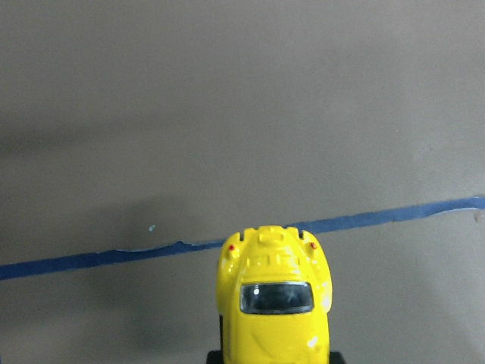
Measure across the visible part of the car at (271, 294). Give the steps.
Real size ≈ 4.7 cm
Edges: (216, 294), (331, 294)
Size in the image = 331 − 216 = 115 px
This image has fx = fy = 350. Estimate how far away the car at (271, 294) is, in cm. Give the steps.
Distance = focal length × real size ÷ size in the image = 350 × 4.7 ÷ 115 = 14.3 cm
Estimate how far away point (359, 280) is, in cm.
26.2
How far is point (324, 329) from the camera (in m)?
0.131
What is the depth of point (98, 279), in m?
0.254
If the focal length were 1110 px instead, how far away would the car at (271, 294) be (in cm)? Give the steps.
Distance = focal length × real size ÷ size in the image = 1110 × 4.7 ÷ 115 = 45.4 cm
